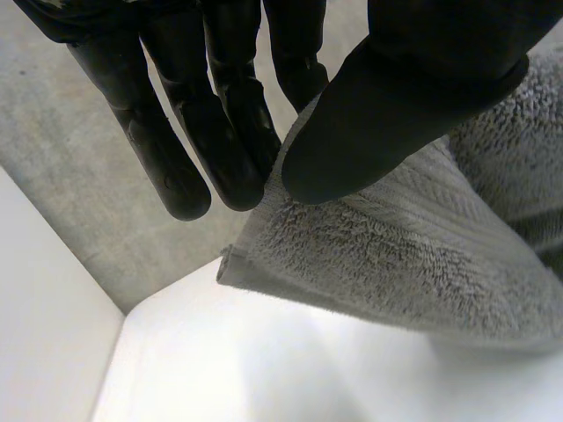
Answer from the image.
From the camera's viewpoint, the farther of the spot at pixel [549, 370] and the spot at pixel [156, 310] is the spot at pixel [156, 310].
The spot at pixel [325, 39] and the spot at pixel [325, 343] differ in depth, and the closer of them is the spot at pixel [325, 343].
The distance between the lens and the spot at pixel [125, 334] is sixty-five centimetres.
Measured from the camera, the spot at pixel [98, 258] is seventy centimetres away.
The camera sees the spot at pixel [110, 307] at a depth of sixty-nine centimetres.
